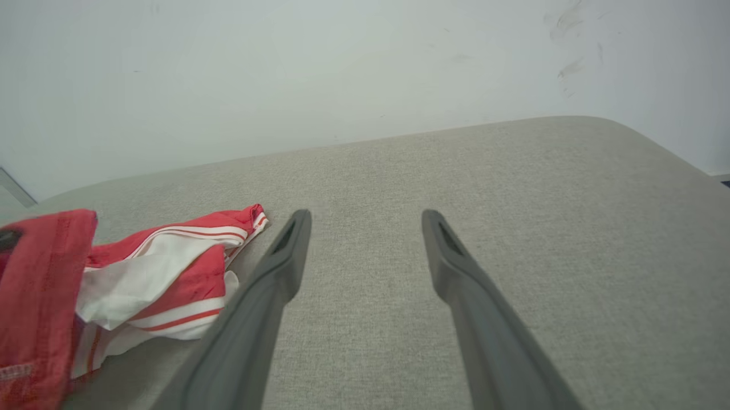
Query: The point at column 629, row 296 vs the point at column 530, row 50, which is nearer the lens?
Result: the point at column 629, row 296
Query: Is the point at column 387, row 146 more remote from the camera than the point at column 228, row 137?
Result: no
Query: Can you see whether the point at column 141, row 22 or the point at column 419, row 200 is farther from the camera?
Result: the point at column 141, row 22
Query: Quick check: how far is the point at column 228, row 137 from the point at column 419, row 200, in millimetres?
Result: 519 millimeters
